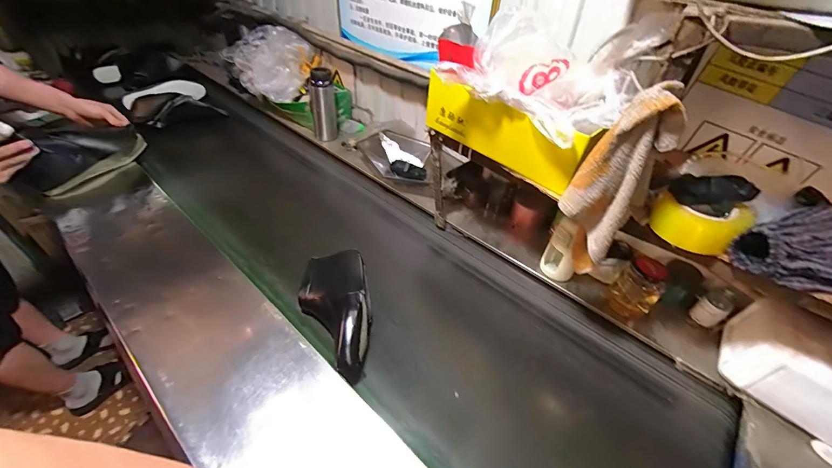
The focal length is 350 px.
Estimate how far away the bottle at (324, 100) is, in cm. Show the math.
Edges: (319, 66), (326, 141)
Actual size ≈ 25.5 cm
Size in pixels = sqrt((326 - 319)^2 + (141 - 66)^2) = 75 px
Depth = focal length * actual size / size in pixels = 350 * 25.5 / 75 = 119.0 cm
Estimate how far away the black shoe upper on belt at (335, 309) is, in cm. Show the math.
Edges: (334, 253), (353, 386)
Actual size ≈ 26.4 cm
Size in pixels = sqrt((353 - 334)^2 + (386 - 253)^2) = 134 px
Depth = focal length * actual size / size in pixels = 350 * 26.4 / 134 = 69.0 cm
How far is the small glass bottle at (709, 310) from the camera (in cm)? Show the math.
Edges: (697, 323), (730, 290)
Actual size ≈ 10.0 cm
Size in pixels = sqrt((730 - 697)^2 + (323 - 290)^2) = 47 px
Depth = focal length * actual size / size in pixels = 350 * 10.0 / 47 = 74.5 cm
